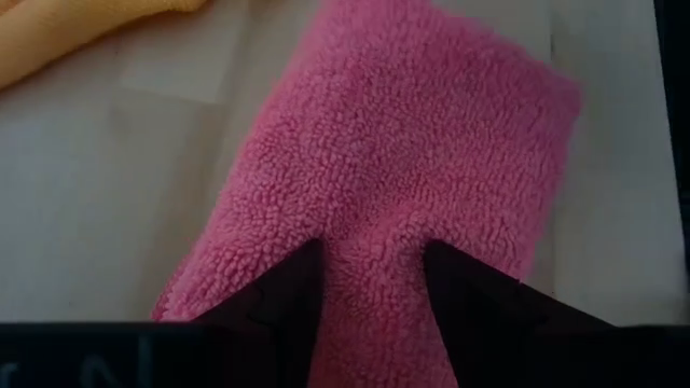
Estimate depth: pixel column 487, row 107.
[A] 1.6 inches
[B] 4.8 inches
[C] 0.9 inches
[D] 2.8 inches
B
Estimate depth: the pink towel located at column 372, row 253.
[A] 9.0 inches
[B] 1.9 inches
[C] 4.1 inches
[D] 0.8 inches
C
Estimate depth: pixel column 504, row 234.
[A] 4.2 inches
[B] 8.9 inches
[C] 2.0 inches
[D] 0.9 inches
A
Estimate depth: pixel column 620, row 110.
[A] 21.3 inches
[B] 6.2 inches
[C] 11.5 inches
B
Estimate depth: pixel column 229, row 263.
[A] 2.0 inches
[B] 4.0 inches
B
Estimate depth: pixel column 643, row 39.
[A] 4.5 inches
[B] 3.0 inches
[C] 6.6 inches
C
